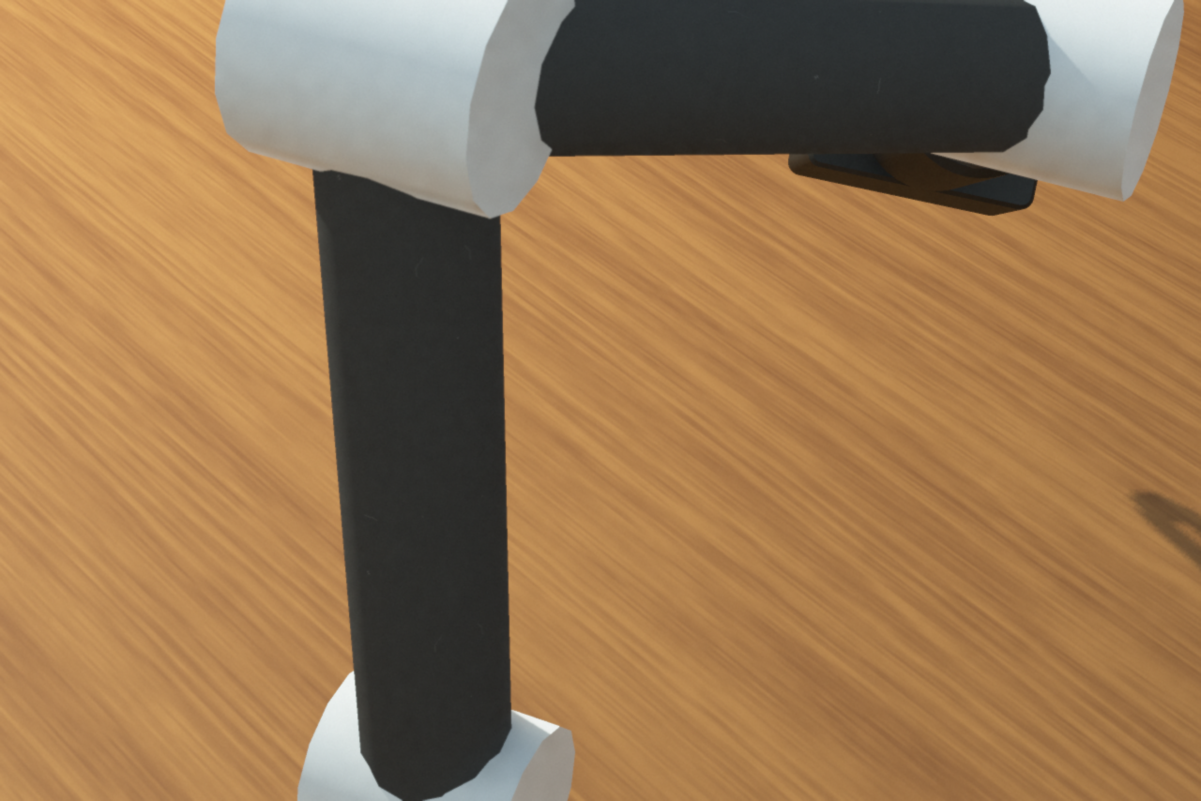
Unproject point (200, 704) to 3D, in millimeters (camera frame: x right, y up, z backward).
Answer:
(-160, -122, -967)

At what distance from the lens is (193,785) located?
93.4 centimetres

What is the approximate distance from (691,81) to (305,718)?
0.413m

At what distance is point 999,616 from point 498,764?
0.321 meters

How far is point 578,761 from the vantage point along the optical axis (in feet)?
3.105

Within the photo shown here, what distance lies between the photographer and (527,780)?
76.5cm

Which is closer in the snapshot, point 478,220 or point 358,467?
point 478,220

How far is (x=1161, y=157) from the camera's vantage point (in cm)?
127.4

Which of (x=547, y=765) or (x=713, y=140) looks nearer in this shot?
(x=713, y=140)

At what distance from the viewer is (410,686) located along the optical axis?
2.387 feet

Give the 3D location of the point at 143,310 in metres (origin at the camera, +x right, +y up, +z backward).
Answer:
(-0.220, 0.043, -1.162)

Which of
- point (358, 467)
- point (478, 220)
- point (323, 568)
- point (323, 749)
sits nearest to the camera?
point (478, 220)

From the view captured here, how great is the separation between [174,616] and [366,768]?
0.851 ft

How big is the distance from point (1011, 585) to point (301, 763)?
30.9cm

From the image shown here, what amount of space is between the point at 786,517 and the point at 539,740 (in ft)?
1.018

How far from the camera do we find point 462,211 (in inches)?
24.40

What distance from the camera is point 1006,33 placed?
701 millimetres

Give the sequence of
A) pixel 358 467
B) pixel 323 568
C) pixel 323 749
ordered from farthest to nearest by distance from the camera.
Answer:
pixel 323 568 > pixel 323 749 > pixel 358 467

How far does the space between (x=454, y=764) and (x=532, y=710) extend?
0.707 feet

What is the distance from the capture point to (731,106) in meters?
0.647

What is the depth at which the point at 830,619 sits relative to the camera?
1008 millimetres

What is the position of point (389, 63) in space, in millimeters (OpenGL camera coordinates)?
(-51, 81, -579)
